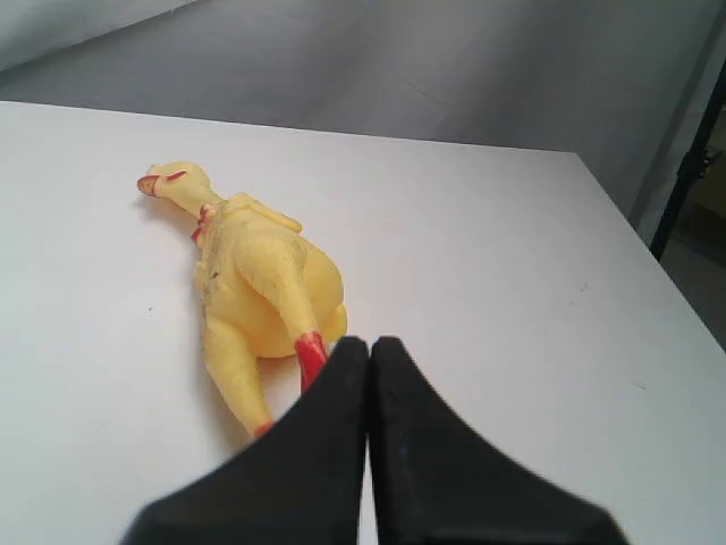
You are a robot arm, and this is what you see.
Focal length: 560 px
rubber chicken visible:
yes
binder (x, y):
not found
